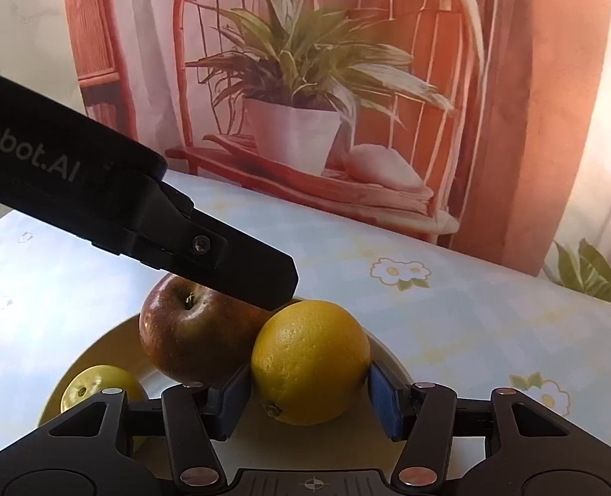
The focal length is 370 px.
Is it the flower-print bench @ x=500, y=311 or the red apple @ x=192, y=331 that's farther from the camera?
The flower-print bench.
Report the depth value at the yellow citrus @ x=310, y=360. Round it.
12cm.
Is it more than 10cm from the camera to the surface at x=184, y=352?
Yep.
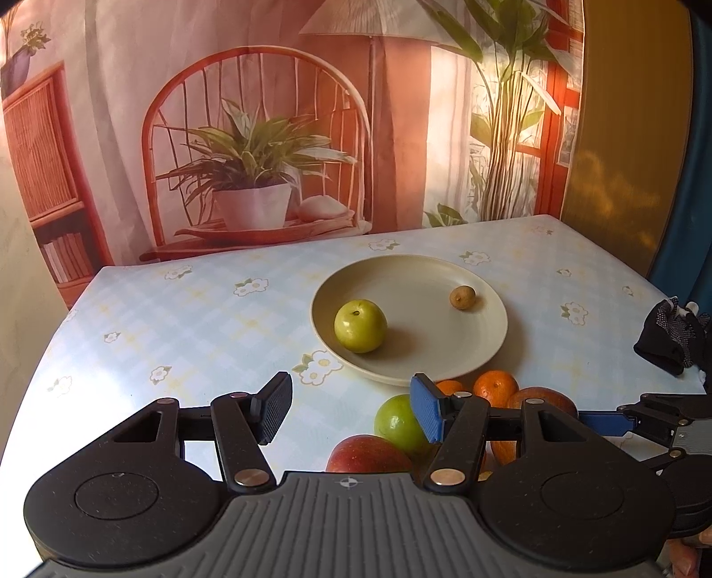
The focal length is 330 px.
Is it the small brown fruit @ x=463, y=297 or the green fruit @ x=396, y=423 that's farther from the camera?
The small brown fruit.
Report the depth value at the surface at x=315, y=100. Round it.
47cm.
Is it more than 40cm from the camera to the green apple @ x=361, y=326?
Nope.
